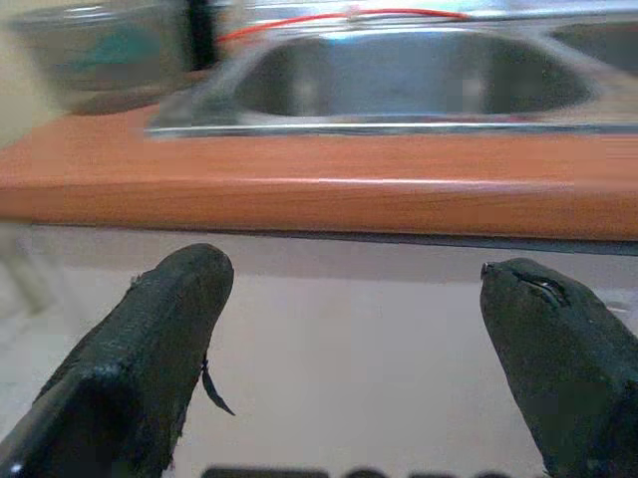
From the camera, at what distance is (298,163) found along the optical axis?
25.0 centimetres

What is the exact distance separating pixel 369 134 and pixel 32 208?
0.243 m

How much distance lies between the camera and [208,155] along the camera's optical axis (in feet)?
0.886

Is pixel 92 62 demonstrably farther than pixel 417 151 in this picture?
Yes

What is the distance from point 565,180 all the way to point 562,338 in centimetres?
17.3

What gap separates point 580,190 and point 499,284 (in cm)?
15.5

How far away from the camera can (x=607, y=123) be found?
26.3 centimetres

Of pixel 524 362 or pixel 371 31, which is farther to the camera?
pixel 371 31

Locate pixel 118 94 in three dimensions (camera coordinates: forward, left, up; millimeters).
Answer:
(368, 190, 137)

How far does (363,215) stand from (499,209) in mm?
75

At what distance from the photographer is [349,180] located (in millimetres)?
230

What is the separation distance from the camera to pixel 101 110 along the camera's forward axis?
0.368 meters

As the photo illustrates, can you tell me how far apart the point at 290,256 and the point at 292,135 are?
0.086 meters

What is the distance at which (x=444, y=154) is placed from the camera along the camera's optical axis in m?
0.242

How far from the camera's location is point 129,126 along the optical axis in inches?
12.74

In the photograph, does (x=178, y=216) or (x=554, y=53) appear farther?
(x=554, y=53)

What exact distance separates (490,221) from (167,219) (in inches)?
7.91

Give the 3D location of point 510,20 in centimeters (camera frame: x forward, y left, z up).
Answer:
(63.0, -29.7, 35.3)

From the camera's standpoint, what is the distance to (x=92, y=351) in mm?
59

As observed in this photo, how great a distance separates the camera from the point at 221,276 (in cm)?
9.5

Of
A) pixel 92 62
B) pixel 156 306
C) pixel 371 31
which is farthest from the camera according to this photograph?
pixel 371 31

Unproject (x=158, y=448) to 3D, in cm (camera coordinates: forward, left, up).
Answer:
(6.5, 2.7, -3.4)

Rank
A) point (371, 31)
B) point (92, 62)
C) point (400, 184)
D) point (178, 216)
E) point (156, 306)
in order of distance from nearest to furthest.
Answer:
point (156, 306) < point (400, 184) < point (178, 216) < point (92, 62) < point (371, 31)
